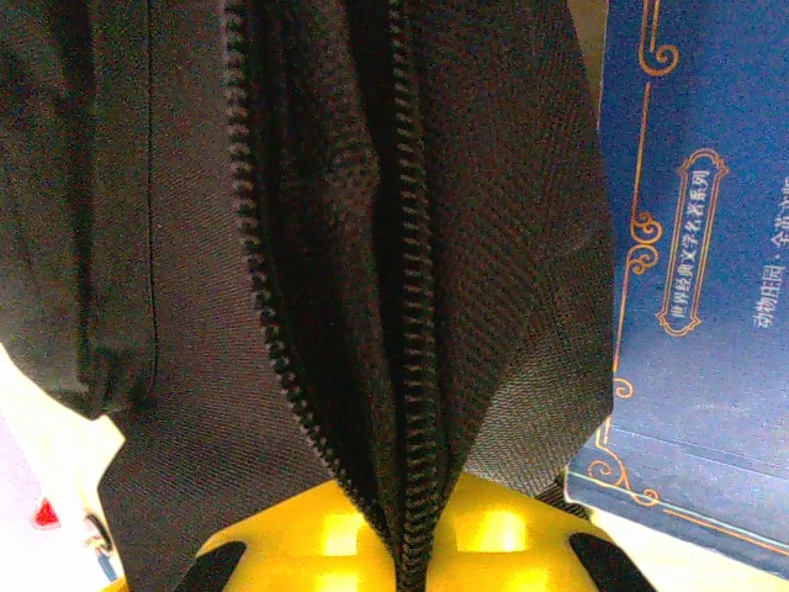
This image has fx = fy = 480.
For the blue book at (703, 248), the stationary target, which direction must the backpack at (185, 370) be moved horizontally in the image? Right
If the robot picked up the backpack at (185, 370) and carried it to the blue book at (703, 248), would that object end up farther from the camera or closer to it than where it started? Closer
Should the gripper move down or up in the image if it needs to back off from the blue book at (703, 248)? Down
